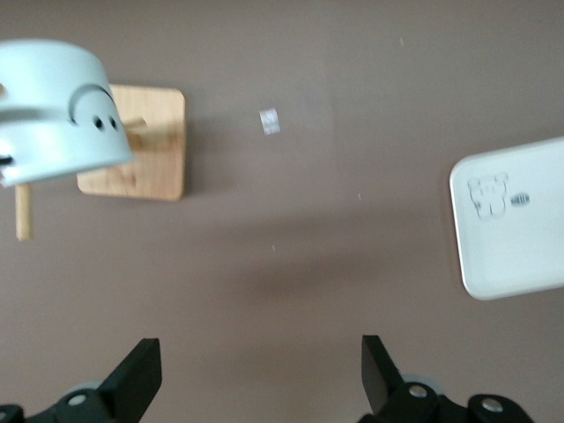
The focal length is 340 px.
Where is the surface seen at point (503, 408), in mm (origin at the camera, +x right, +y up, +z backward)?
(60, -53, -93)

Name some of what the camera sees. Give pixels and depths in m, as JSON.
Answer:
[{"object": "cup", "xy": [53, 106], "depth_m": 0.229}]

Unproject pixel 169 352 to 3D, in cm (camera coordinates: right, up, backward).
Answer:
(-19.1, -22.9, -56.4)

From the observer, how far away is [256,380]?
0.566 metres

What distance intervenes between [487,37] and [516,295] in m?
0.385

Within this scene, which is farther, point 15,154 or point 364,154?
point 364,154

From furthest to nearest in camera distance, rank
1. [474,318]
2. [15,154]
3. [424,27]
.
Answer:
[474,318] → [424,27] → [15,154]

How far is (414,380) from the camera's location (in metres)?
0.549

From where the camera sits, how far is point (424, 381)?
0.555 metres

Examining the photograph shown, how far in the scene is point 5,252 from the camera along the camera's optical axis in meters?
0.548

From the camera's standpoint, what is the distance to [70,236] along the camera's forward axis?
54.0cm

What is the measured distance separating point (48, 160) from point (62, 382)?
525 millimetres

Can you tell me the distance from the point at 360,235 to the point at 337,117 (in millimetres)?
179

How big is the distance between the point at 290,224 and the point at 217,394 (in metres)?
0.318

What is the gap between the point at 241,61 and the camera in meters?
0.487

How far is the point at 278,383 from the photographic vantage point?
56.6 centimetres

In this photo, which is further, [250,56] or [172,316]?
[172,316]

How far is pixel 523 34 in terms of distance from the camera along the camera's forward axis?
468mm
